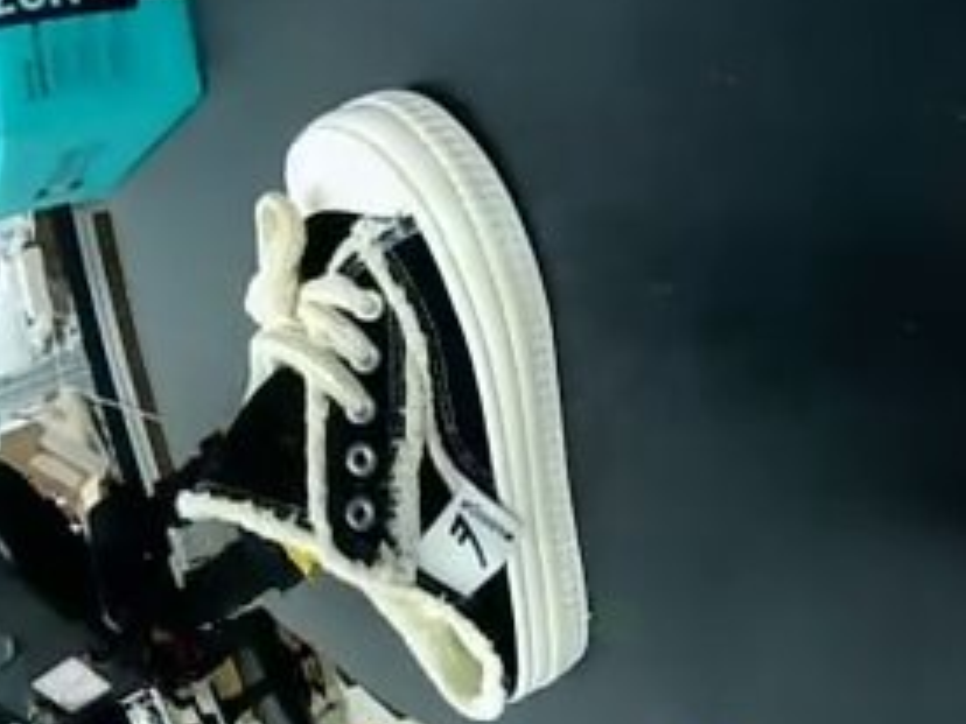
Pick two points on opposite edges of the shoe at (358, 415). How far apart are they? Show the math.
Actual span ≈ 12.4 cm
Opposite edges: (226, 433), (559, 389)
Apparent span = √((559 - 226)² + (433 - 389)²) = 336 px
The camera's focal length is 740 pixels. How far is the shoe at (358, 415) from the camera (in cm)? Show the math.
Depth = focal length × actual span / apparent span = 740 × 12.4 / 336 = 27.3 cm
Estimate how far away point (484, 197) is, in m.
0.25
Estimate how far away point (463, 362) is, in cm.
26.0
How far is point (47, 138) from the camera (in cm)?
42.4
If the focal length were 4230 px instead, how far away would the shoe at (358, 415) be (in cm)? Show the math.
Depth = focal length × actual span / apparent span = 4230 × 12.4 / 336 = 156.1 cm
